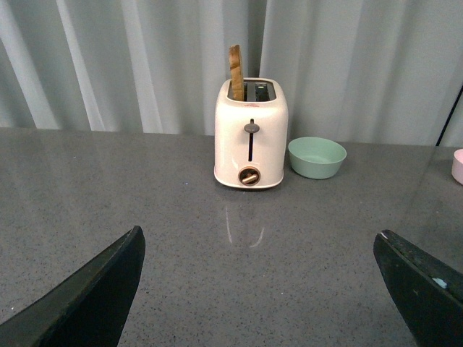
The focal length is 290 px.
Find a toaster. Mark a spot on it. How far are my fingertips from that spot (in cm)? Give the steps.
Where the fingertips would meet: at (256, 238), depth ~ 10.2 cm
Toaster: at (251, 126), depth ~ 45.5 cm
Forward = object depth - fingertip depth = 45.5 - 10.2 = 35.3 cm
Right of the fingertips ~ 2.3 cm
Down from the fingertips ~ -10.2 cm
Straight-line distance = sqrt(forward**2 + right**2 + down**2) = sqrt(35.3**2 + 2.3**2 + (-10.2)**2) = 36.8 cm
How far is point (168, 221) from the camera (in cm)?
47.9
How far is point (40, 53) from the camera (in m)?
0.699
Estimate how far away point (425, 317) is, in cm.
7.7
